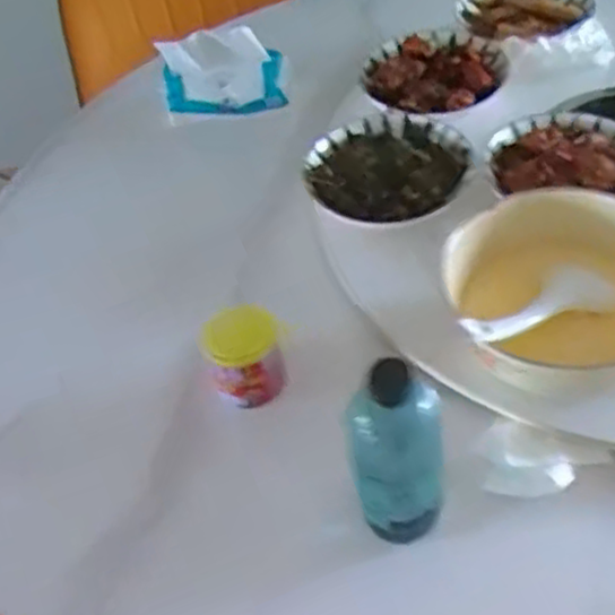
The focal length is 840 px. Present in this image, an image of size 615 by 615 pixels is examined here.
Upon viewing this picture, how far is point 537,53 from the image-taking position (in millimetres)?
967

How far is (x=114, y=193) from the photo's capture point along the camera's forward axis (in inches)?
48.58

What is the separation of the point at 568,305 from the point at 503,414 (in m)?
0.109

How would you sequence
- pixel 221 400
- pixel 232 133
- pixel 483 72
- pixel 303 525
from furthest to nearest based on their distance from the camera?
pixel 232 133 → pixel 483 72 → pixel 221 400 → pixel 303 525

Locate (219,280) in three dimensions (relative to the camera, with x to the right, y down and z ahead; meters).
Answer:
(-0.110, -0.035, 1.080)

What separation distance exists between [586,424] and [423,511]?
0.183 meters

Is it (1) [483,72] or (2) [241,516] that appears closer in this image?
(2) [241,516]

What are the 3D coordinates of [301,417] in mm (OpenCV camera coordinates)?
(-4, 98, 767)

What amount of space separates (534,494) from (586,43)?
591mm

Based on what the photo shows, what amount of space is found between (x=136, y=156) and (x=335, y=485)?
0.673 m

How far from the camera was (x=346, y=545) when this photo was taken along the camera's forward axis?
0.680m

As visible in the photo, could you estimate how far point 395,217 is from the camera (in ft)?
2.756

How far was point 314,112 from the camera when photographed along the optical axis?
112.1 cm

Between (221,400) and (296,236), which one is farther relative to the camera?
(296,236)

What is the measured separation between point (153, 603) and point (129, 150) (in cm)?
72.0

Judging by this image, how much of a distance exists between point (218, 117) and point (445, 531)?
2.170ft

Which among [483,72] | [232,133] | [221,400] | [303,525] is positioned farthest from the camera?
[232,133]

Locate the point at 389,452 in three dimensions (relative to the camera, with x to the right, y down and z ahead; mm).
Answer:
(58, 100, 590)

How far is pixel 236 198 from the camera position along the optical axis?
103.3cm

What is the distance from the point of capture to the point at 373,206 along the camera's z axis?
2.798 feet

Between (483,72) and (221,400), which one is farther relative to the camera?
(483,72)

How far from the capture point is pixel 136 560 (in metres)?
0.713

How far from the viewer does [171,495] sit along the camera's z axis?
2.449ft
